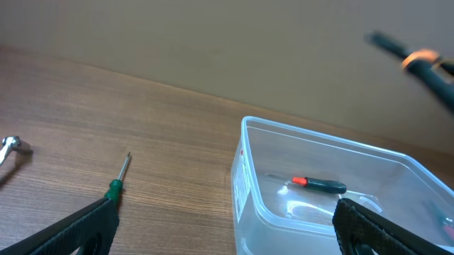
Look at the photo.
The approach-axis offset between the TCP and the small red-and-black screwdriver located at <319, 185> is 9.0in.
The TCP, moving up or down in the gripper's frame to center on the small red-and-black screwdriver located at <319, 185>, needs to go 7.2in down.
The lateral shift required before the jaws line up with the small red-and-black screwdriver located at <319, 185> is 6.0in to the right.
